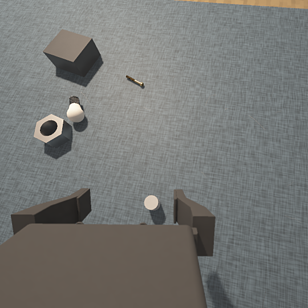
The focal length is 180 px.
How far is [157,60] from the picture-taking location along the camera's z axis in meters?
0.308

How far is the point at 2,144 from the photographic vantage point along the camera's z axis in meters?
0.298

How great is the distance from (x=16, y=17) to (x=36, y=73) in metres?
0.166

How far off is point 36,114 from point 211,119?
0.269 m

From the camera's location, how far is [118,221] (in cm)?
23.0

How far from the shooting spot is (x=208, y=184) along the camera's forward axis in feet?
0.741

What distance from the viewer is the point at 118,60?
321 mm

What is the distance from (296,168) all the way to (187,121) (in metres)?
0.153

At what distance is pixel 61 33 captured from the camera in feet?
1.039

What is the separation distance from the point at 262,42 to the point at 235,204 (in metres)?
0.270

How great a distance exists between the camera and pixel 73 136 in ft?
0.929

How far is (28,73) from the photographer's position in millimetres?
342

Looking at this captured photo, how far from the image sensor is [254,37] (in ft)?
0.958

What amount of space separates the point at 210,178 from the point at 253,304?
0.136 m

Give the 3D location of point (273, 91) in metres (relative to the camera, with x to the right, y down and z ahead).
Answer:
(0.177, -0.092, 0.253)

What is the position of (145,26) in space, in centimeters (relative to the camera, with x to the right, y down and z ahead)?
(-1.3, -23.2, 33.9)

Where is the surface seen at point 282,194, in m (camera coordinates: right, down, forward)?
(0.155, 0.049, 0.206)
